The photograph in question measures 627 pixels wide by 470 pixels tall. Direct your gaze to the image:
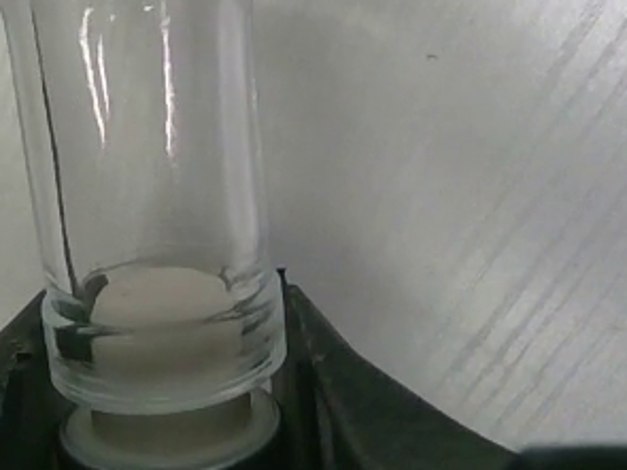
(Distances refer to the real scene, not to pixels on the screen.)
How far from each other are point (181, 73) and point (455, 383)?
0.08 meters

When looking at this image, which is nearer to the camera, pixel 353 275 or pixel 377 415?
pixel 377 415

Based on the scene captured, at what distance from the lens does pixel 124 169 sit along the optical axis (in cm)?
13.1

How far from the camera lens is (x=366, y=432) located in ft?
0.28

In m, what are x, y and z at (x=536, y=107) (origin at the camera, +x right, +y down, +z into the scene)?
(0.040, -0.023, 0.155)

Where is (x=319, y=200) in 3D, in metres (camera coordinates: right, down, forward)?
(0.001, -0.007, 0.163)

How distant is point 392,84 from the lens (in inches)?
6.10

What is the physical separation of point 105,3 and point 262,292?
52 millimetres

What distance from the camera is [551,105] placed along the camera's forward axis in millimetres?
155

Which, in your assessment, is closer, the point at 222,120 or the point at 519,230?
the point at 222,120

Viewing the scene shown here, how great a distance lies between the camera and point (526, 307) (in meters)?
0.17

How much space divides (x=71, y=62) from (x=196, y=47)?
0.069ft

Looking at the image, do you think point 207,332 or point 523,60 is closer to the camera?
point 207,332

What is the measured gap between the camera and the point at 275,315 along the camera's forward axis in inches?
4.81

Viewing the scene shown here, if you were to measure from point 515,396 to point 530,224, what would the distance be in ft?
0.12

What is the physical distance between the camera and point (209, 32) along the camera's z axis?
14.0 centimetres

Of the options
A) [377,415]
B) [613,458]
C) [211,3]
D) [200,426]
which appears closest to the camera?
[613,458]

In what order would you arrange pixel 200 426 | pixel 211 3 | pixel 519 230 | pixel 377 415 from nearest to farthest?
pixel 377 415, pixel 200 426, pixel 211 3, pixel 519 230

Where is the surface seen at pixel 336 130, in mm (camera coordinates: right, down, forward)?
(4, -20, 158)

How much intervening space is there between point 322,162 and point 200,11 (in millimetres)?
38

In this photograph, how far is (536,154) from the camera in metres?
0.16

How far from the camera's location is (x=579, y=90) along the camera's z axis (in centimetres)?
15.4

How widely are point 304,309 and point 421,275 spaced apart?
1.66 inches
